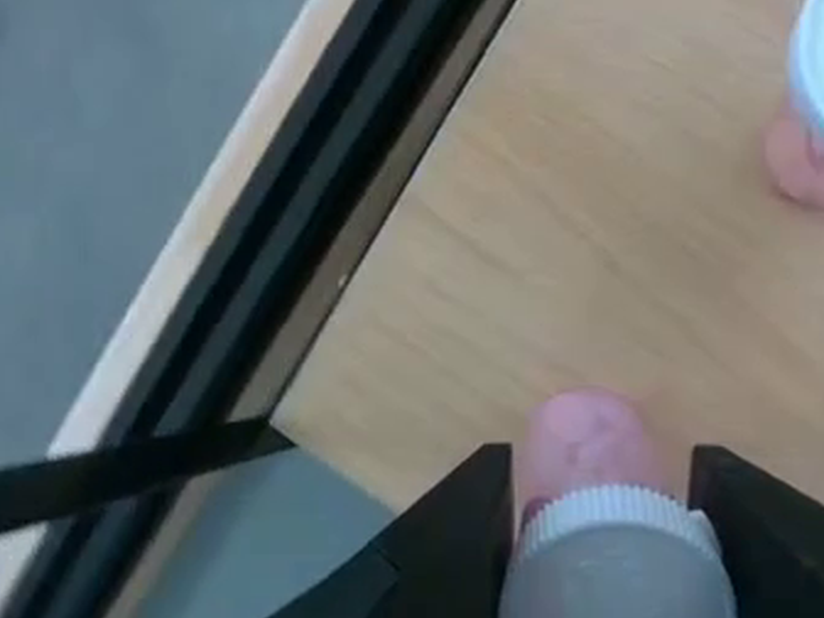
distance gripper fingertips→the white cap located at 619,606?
3.0 cm.
